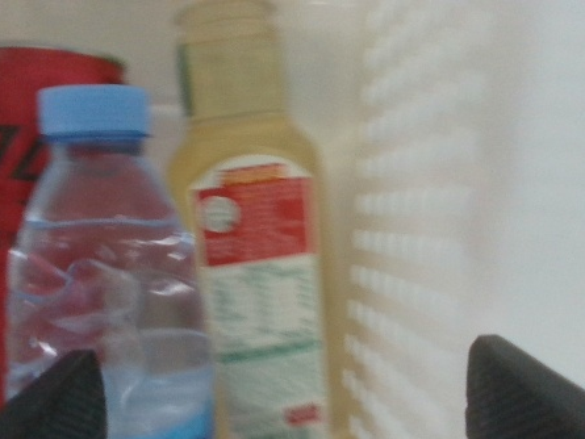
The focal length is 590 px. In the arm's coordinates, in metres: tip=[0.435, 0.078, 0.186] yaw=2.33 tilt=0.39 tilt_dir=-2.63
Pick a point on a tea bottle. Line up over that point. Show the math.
Tea bottle: at (251, 263)
Spot straight below the gripper: (258, 327)
Offset right in the image ≈ -0.001 m
Offset up in the image ≈ 0.023 m
Image right, in the arm's axes = (cos(yaw), sin(yaw)) = (cos(2.33), sin(2.33)) = (-0.688, 0.725)
Image up, in the arm's axes = (-sin(yaw), cos(yaw)) = (-0.725, -0.688)
Move = offset right × image right + offset up × image up = -0.001 × (-0.688, 0.725) + 0.023 × (-0.725, -0.688) = (-0.016, -0.017) m
Target = tip + move = (0.435, 0.078) + (-0.016, -0.017) = (0.419, 0.061) m
Distance to move = √((-0.016)² + (-0.017)²) = 0.023 m
Lined up before moving (within 0.02 m)? 0.023 ≥ 0.02, so no
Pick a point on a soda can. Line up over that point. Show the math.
Soda can: at (1, 157)
Spot straight below the gripper: (258, 327)
Offset right in the image ≈ -0.092 m
Offset up in the image ≈ 0.066 m
Image right, in the arm's axes = (cos(yaw), sin(yaw)) = (cos(2.33), sin(2.33)) = (-0.688, 0.725)
Image up, in the arm's axes = (-sin(yaw), cos(yaw)) = (-0.725, -0.688)
Move = offset right × image right + offset up × image up = -0.092 × (-0.688, 0.725) + 0.066 × (-0.725, -0.688) = (0.015, -0.112) m
Target = tip + move = (0.435, 0.078) + (0.015, -0.112) = (0.450, -0.034) m
Distance to move = √(0.015² + (-0.112)²) = 0.113 m
Lined up before moving (within 0.02 m)? 0.113 ≥ 0.02, so no
